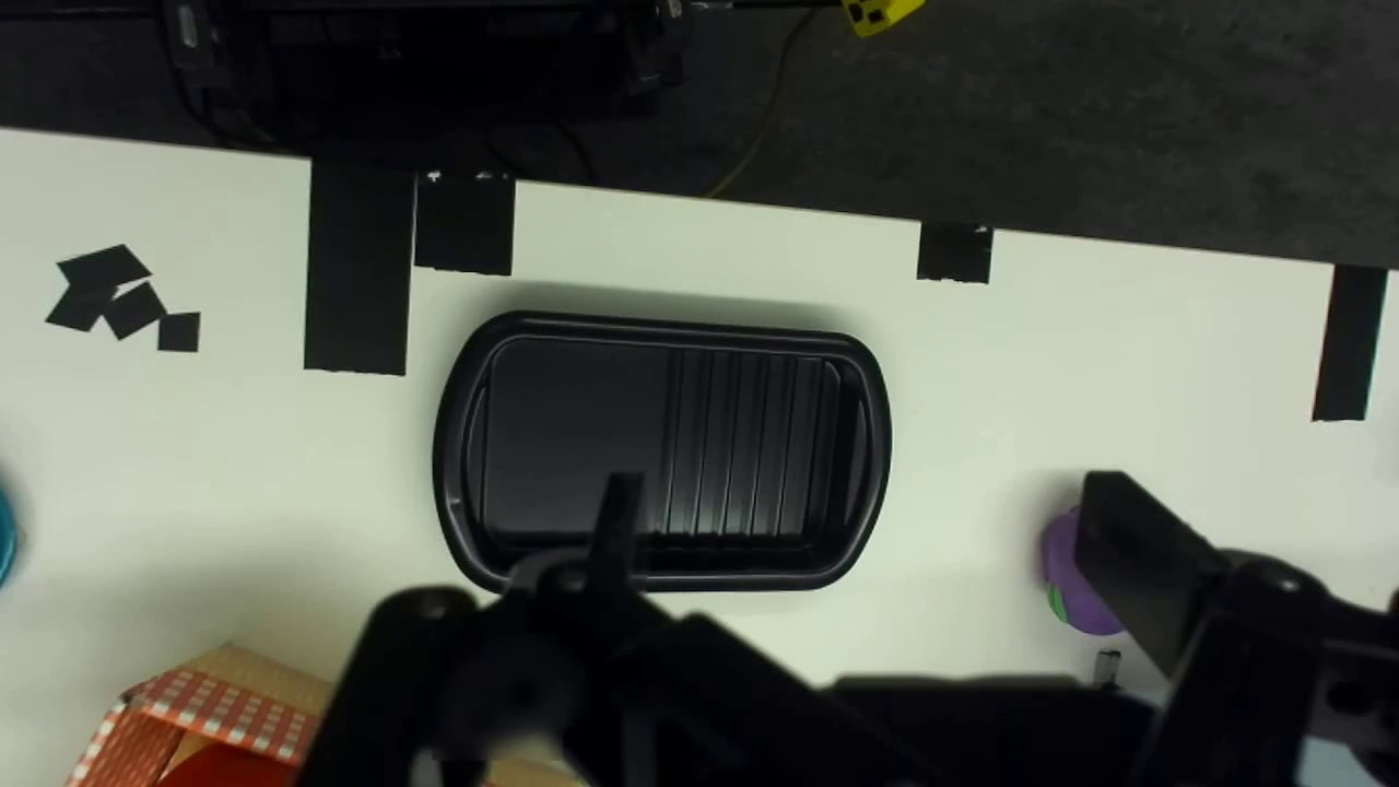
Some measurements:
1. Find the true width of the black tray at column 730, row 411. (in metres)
0.154 m.
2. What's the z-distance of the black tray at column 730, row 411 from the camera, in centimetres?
47.2 cm.
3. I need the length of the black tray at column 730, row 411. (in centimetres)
25.6 cm.
